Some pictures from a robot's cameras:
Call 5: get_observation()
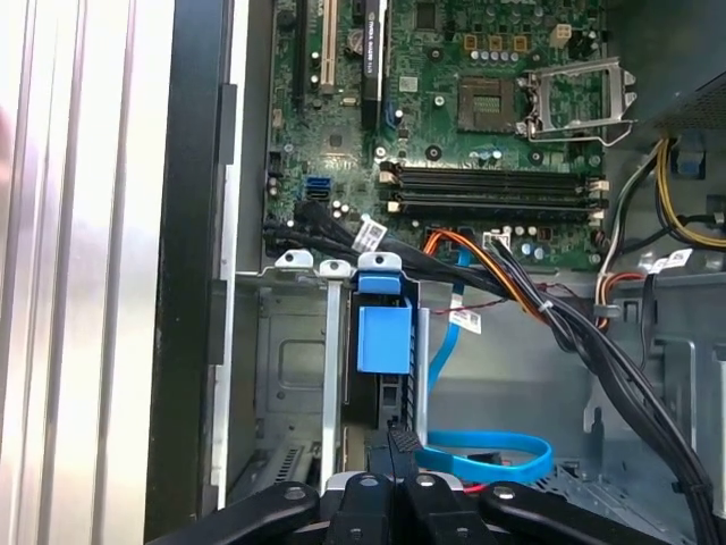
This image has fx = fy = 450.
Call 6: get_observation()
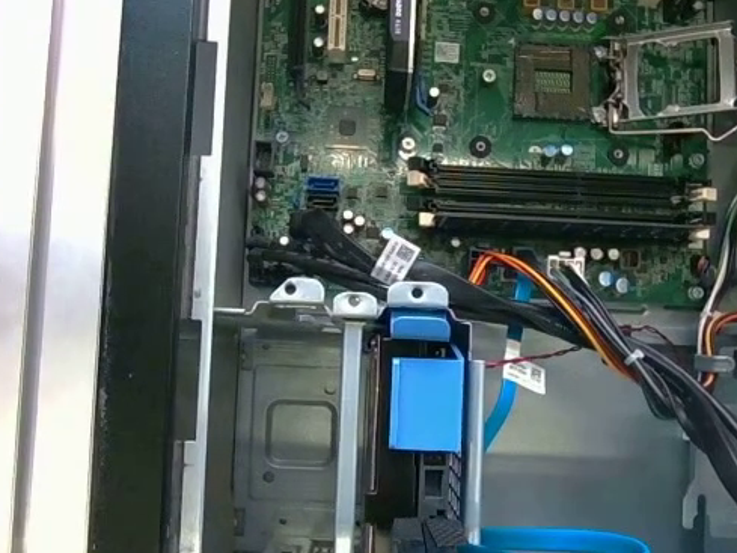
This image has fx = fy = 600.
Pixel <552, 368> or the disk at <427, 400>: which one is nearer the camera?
disk at <427, 400>

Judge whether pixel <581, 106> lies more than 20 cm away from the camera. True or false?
True.

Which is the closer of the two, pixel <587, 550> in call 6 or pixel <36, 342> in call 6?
pixel <587, 550> in call 6

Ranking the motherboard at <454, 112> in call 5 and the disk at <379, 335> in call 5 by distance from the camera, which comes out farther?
motherboard

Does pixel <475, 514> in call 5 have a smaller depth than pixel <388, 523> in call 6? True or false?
True.

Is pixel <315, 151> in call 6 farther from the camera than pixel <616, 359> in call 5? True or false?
True.

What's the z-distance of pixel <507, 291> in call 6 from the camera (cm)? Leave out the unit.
30.0

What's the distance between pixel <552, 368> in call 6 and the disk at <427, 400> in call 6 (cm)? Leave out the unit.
18.7

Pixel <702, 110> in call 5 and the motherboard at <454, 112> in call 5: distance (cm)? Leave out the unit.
15.4

